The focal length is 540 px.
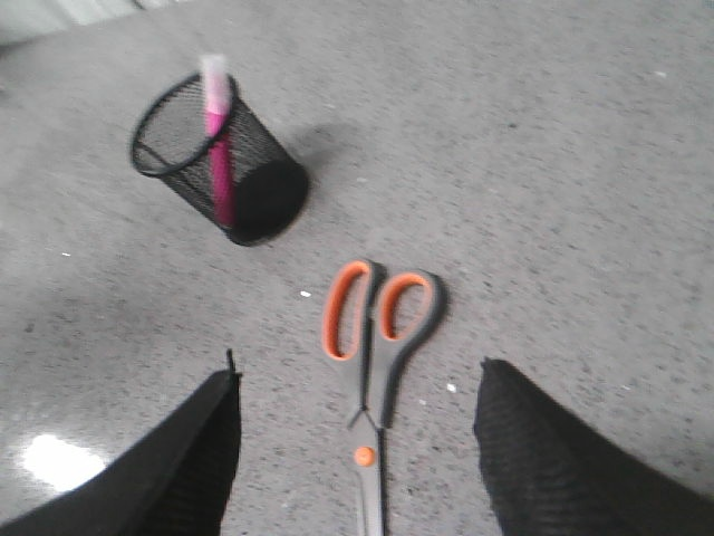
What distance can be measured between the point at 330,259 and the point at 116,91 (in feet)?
1.52

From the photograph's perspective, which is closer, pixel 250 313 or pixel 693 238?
pixel 693 238

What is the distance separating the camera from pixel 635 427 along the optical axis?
24.3cm

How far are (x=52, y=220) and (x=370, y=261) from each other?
410 mm

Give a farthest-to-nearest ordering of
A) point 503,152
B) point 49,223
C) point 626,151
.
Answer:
point 49,223
point 503,152
point 626,151

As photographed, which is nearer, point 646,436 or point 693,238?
point 646,436

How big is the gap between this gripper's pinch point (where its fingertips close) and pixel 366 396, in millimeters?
192

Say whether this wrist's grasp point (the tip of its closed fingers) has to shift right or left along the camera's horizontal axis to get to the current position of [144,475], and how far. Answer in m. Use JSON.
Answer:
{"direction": "left", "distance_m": 0.030}

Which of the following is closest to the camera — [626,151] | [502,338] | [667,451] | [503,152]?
[667,451]

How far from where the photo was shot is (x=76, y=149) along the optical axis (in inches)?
25.43

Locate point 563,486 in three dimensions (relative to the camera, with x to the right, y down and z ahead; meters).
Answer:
(0.027, 0.031, 0.074)

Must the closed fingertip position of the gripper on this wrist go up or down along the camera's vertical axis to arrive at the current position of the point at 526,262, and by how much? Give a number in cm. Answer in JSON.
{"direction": "up", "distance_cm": 2.8}

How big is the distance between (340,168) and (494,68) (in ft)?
0.44

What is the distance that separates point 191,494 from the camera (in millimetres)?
83

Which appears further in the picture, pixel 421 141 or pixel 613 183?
pixel 421 141

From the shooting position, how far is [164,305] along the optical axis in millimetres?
429

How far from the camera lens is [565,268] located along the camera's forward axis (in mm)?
296

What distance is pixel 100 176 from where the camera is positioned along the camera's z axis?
583 millimetres

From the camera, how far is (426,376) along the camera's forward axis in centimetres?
30.0

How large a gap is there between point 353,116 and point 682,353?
0.963ft

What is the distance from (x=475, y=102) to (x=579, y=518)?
0.36 meters

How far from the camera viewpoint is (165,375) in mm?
390

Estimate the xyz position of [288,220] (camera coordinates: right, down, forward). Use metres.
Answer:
(-0.055, -0.027, 0.413)

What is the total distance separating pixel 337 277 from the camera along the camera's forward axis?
0.36 m

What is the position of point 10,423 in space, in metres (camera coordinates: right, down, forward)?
(-0.282, 0.135, 0.443)

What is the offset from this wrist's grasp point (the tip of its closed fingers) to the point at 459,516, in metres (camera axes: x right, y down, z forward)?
(0.045, 0.089, 0.140)

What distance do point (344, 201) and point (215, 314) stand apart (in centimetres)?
12.4
